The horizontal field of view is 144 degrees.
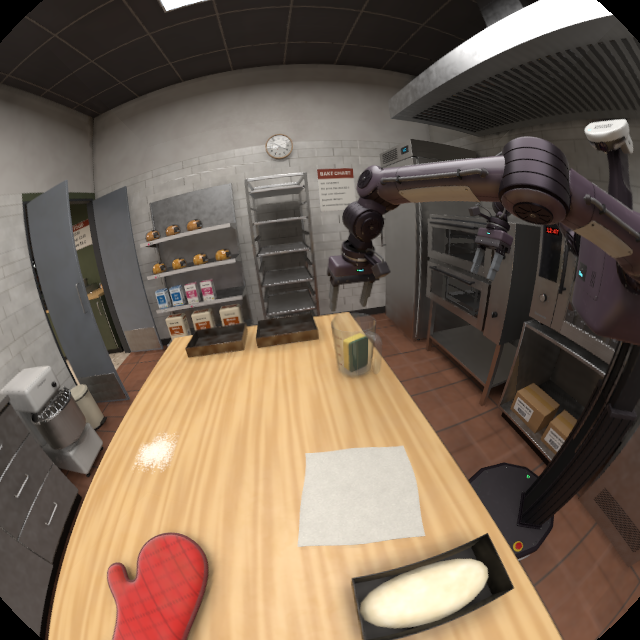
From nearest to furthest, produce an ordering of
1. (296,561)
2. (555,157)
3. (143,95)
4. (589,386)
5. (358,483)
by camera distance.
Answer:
(555,157) → (296,561) → (358,483) → (589,386) → (143,95)

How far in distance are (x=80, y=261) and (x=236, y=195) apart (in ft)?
9.46

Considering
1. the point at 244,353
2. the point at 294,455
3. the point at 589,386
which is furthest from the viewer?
the point at 589,386

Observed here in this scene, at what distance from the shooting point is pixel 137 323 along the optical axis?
2648 millimetres

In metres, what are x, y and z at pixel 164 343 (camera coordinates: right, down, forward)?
(-2.062, 0.312, 2.944)

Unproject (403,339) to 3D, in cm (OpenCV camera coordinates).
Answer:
(89.5, 20.9, 263.0)

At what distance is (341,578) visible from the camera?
227mm

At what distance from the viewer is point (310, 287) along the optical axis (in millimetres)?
2552

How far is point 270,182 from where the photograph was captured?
2.47 meters

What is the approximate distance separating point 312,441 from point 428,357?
2.06 m

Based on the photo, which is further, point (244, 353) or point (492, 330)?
point (492, 330)

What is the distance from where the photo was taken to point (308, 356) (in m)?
0.81

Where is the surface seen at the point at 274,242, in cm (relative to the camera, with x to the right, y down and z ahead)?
(-51.0, -86.8, 273.8)

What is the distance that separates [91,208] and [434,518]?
3834mm

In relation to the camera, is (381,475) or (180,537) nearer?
(180,537)

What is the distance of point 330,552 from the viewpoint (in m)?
0.27

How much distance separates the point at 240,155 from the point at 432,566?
3.13m

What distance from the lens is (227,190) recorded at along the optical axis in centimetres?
238.8

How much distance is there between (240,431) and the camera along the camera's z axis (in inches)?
20.64

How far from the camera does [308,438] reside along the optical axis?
49.9cm

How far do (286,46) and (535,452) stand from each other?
13.312ft

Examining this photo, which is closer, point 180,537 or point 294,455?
point 180,537

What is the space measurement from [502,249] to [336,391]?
0.57m
